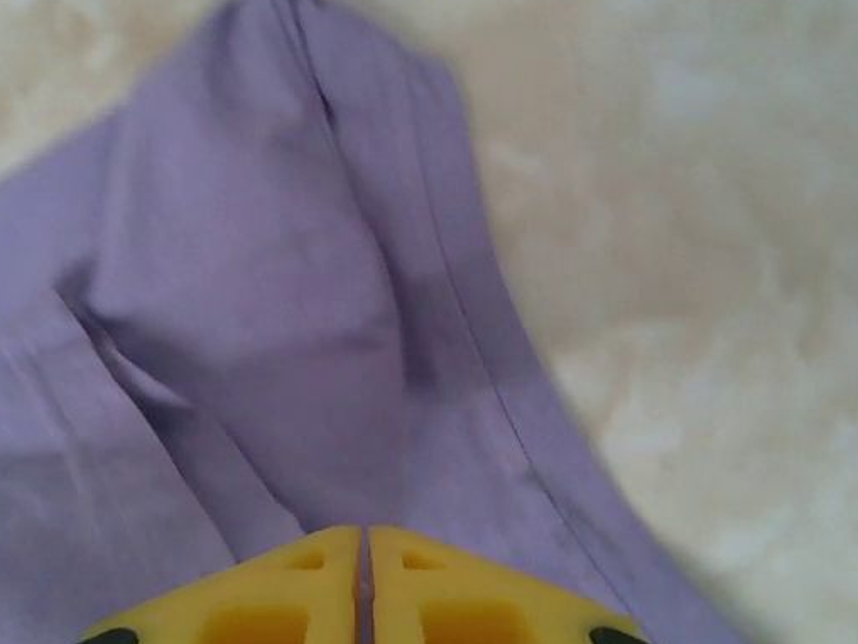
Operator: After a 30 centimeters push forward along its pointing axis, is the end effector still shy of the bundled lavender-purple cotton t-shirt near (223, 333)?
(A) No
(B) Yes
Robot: (A)
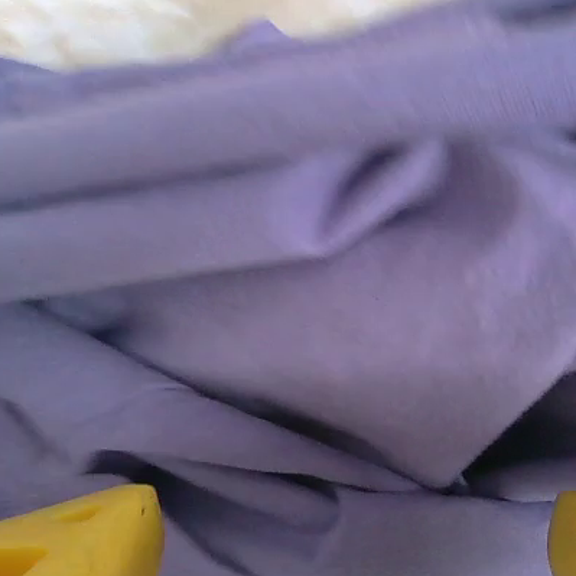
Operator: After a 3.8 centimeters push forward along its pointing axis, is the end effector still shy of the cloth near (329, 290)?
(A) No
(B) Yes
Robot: (A)
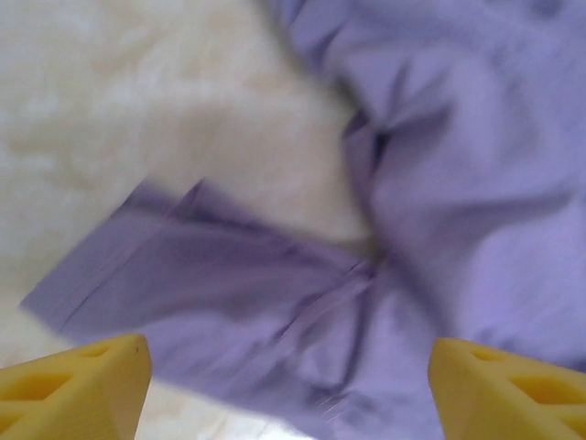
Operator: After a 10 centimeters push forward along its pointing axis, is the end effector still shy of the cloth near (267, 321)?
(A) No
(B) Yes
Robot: (A)
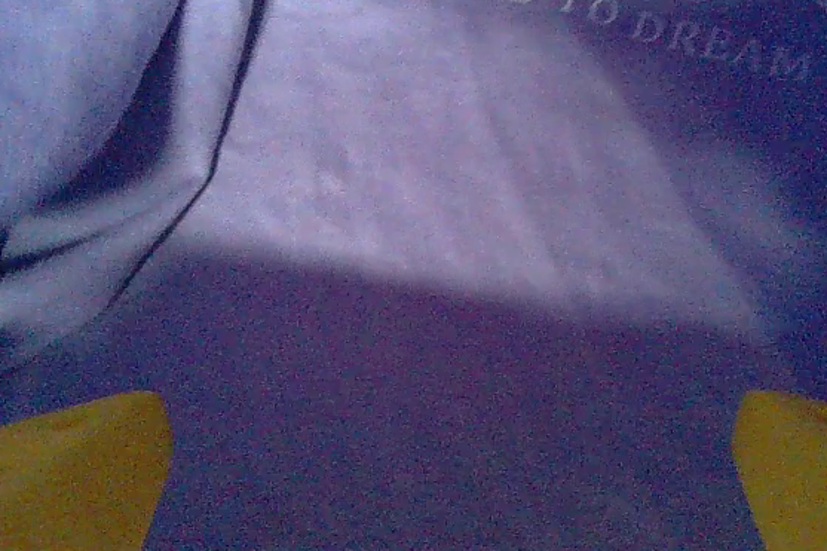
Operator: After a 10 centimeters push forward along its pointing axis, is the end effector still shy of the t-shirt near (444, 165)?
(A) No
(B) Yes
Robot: (A)
